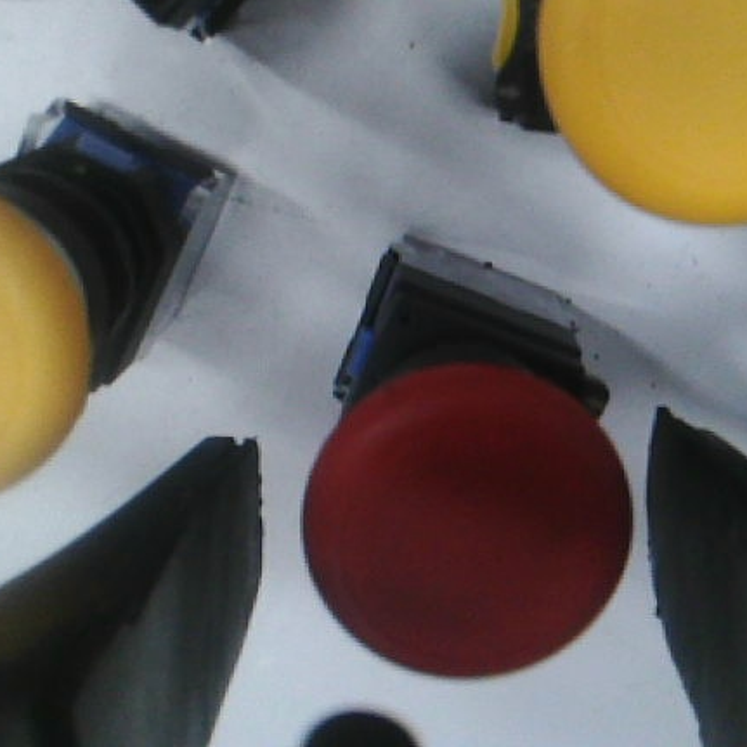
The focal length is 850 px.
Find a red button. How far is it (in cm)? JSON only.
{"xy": [468, 503], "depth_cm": 9.6}
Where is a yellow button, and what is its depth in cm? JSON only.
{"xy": [730, 58], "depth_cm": 8.4}
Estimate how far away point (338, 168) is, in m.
0.16
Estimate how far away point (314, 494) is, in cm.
9.8
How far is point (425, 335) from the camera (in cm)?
12.9
